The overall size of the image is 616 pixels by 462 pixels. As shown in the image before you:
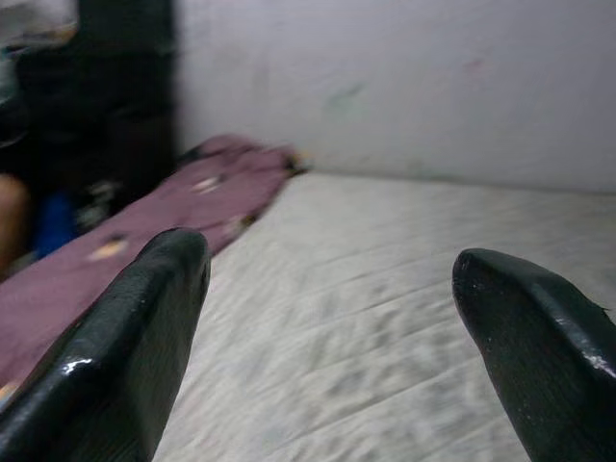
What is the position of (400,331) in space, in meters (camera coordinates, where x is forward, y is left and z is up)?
(0.693, -0.161, -0.178)

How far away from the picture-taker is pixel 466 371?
609mm

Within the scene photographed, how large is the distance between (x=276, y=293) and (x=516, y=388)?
745mm

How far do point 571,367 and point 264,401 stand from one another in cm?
56.9

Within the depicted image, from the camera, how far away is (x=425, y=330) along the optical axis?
69.4 centimetres

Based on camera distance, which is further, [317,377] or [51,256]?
[51,256]

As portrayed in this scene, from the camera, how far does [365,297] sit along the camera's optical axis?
0.78 meters

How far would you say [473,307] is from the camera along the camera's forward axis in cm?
9.3

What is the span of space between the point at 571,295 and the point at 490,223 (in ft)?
3.57

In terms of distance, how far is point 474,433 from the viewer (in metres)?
0.52

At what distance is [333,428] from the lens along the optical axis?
0.53 meters

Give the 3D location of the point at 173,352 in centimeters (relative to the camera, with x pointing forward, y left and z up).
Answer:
(7.8, 2.7, -2.4)

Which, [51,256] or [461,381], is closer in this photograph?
[461,381]

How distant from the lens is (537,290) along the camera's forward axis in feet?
0.24

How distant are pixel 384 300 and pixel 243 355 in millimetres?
293

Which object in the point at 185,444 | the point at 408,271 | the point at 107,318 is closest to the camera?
the point at 107,318

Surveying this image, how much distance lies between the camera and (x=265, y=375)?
61.3 cm

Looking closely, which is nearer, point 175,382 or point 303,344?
point 175,382

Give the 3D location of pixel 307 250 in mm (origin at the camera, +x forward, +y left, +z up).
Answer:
(955, 7, -46)

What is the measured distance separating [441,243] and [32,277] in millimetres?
955

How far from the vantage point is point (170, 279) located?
0.07 meters

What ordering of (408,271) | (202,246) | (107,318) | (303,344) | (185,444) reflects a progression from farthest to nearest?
(408,271), (303,344), (185,444), (202,246), (107,318)
